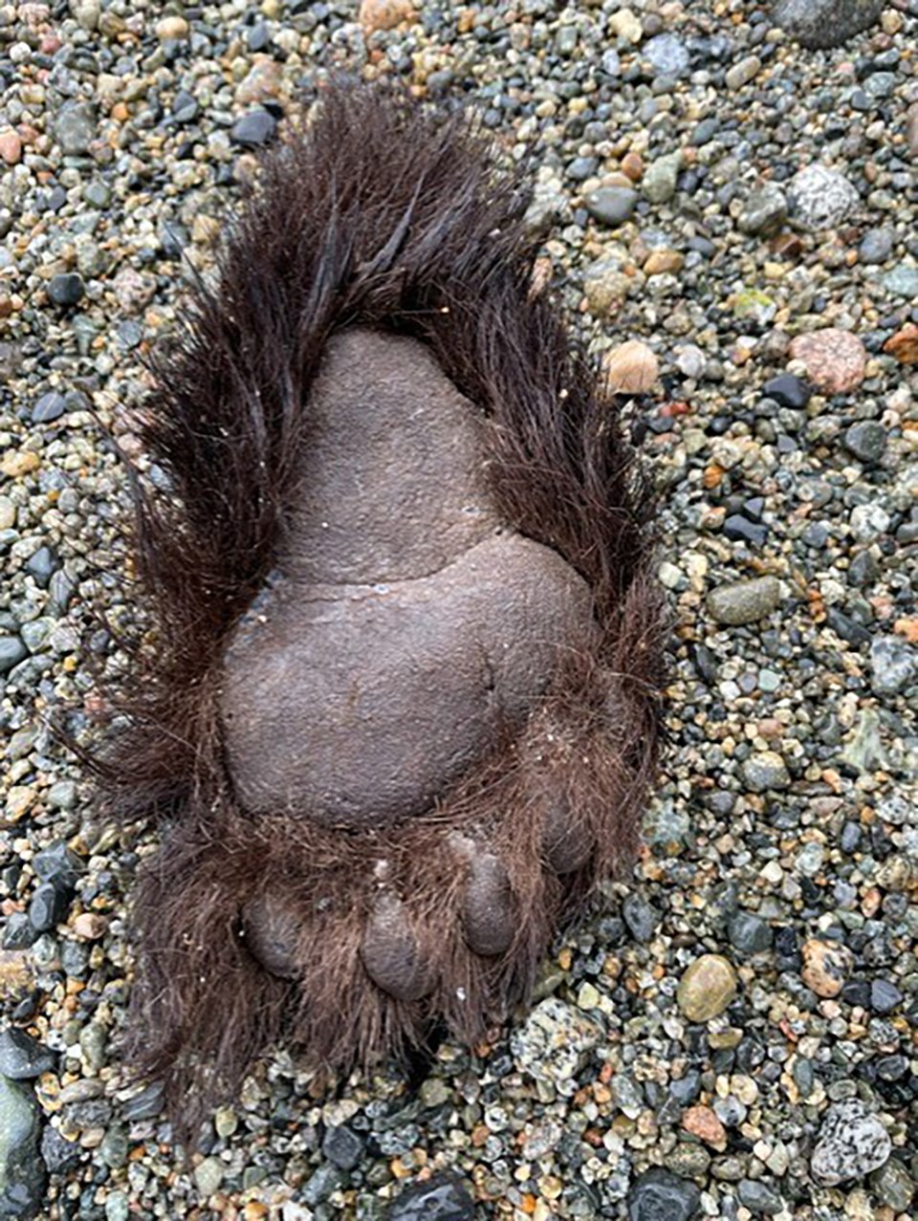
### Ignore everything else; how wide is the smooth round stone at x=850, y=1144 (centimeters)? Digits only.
2.0

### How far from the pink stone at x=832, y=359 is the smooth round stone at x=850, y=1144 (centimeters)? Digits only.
20.6

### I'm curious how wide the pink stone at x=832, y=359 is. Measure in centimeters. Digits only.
1.7

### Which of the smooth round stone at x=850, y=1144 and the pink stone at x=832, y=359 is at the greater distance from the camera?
pink stone

